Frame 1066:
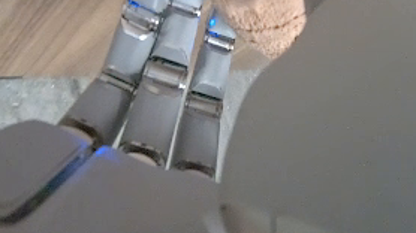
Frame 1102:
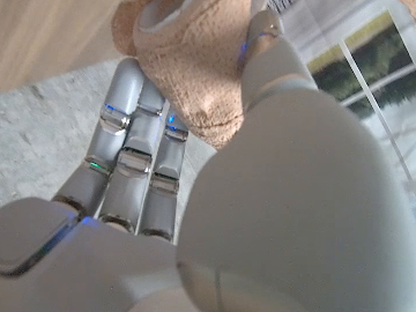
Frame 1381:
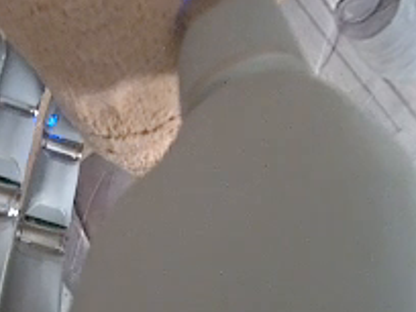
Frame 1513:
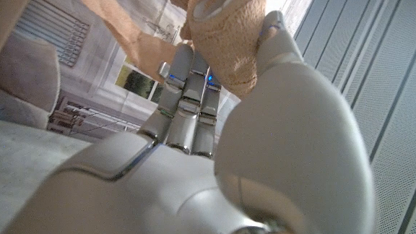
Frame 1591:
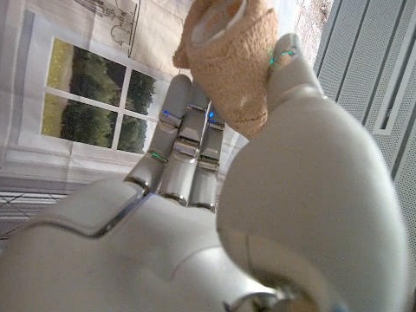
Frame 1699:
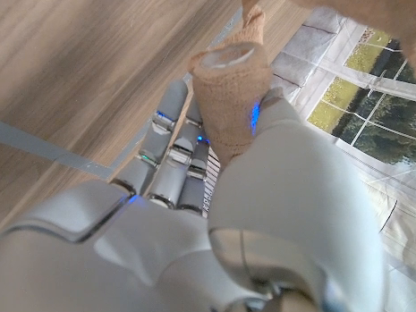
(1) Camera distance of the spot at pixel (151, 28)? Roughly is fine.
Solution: Roughly 10 in.
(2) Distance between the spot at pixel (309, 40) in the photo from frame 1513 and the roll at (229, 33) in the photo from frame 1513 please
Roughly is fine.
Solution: Roughly 78 in.
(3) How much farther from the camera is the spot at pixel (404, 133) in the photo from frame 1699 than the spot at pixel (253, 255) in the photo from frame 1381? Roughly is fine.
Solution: 17 in.
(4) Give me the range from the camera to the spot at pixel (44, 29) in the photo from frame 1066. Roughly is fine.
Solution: Roughly 11 in.
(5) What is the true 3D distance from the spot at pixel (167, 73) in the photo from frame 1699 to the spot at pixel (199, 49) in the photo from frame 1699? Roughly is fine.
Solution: Roughly 3 in.
